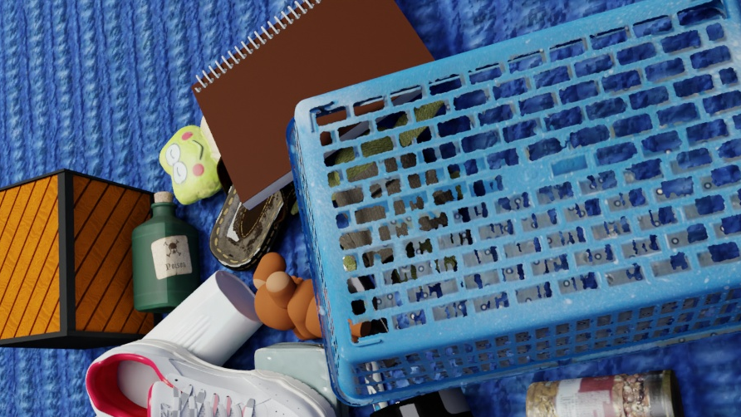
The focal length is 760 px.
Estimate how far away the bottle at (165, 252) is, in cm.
84.1
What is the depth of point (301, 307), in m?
0.690
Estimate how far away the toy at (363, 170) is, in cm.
68.2
